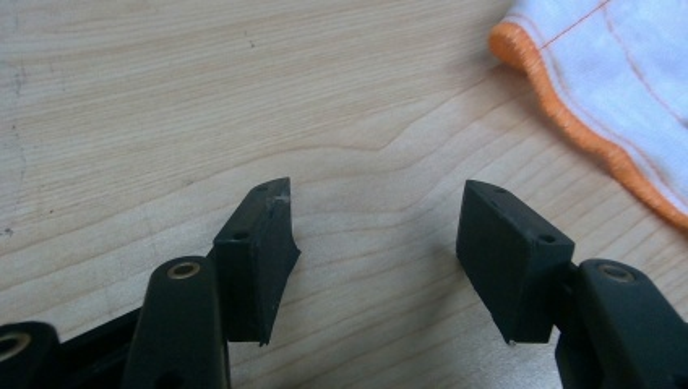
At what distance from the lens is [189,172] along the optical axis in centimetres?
12.2

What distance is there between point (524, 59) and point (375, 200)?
0.242 ft

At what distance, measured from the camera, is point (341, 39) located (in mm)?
156

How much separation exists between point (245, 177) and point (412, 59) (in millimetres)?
87

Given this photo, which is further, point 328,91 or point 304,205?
point 328,91

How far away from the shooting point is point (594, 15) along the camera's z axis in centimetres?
13.2

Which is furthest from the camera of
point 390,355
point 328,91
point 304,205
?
point 328,91

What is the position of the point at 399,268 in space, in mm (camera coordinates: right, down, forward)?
(17, 22, 108)

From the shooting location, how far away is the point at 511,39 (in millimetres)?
125

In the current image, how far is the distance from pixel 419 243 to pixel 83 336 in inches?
3.41

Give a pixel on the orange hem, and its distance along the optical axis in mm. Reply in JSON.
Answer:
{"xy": [568, 122], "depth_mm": 127}

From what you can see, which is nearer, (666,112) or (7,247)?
(7,247)

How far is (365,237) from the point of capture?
112 mm

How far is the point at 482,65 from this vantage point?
15.0 cm

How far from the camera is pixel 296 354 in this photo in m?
0.10

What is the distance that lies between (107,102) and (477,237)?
0.466ft

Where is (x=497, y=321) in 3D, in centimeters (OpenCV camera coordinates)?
(3.4, 2.8, 7.8)

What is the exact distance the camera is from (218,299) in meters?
0.06
